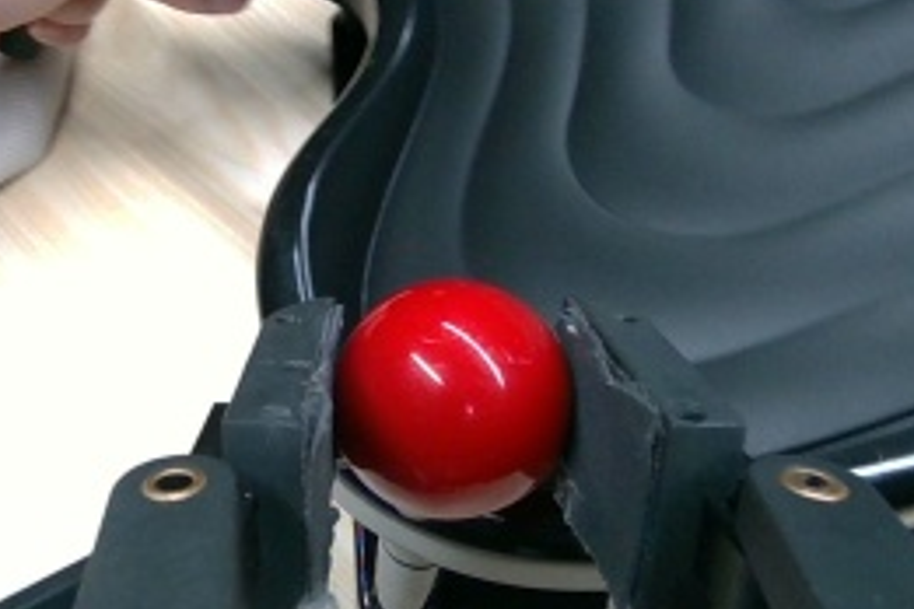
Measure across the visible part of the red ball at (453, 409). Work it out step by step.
Real span ≈ 3.0 cm
Edges: (453, 281), (453, 516)
Span in the image = 516 - 281 = 235 px
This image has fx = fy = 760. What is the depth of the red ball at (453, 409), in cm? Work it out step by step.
Distance from the camera = focal length × real span / span in the image = 760 × 3.0 / 235 = 9.7 cm
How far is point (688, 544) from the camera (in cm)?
7.6
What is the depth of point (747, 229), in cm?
15.3
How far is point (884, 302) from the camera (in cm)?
13.8
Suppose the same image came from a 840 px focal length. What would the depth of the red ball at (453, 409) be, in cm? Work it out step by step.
Distance from the camera = focal length × real span / span in the image = 840 × 3.0 / 235 = 10.7 cm
